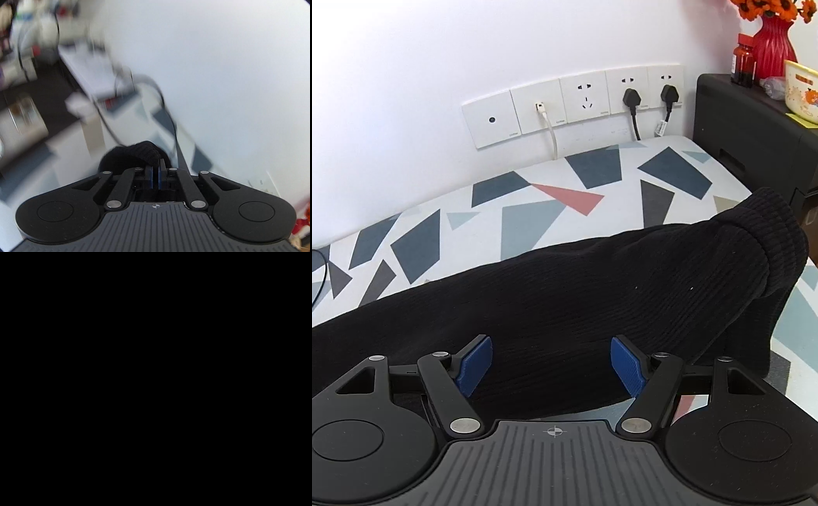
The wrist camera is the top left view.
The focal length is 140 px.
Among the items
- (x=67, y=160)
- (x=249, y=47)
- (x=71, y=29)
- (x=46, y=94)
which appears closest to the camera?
(x=67, y=160)

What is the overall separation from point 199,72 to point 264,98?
8.66 inches

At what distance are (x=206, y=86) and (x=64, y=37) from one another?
0.501m

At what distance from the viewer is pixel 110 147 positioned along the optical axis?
275 mm

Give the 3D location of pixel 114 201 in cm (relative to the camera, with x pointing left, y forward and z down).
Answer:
(2.0, 6.1, 3.6)

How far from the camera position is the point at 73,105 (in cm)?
27.1

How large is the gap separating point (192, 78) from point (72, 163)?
373mm

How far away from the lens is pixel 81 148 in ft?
0.759

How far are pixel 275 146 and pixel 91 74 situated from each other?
2.112 feet

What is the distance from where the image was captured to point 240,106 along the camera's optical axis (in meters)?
0.378

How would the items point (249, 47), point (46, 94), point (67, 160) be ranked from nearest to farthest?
1. point (67, 160)
2. point (46, 94)
3. point (249, 47)

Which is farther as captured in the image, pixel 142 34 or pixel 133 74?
pixel 133 74

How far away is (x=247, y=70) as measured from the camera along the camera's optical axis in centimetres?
32.1

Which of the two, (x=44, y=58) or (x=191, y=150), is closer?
(x=44, y=58)

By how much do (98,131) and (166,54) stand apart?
291 millimetres

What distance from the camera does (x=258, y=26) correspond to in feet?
0.800

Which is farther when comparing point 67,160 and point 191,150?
point 191,150

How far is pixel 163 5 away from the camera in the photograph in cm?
31.2

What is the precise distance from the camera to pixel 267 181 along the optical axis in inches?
17.52

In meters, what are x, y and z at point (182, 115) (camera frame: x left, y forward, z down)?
(-0.089, 0.466, -0.036)

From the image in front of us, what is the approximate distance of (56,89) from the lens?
0.850 feet

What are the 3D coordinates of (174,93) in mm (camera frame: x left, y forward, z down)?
(-59, 443, -105)

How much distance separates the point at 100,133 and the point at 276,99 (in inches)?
19.48
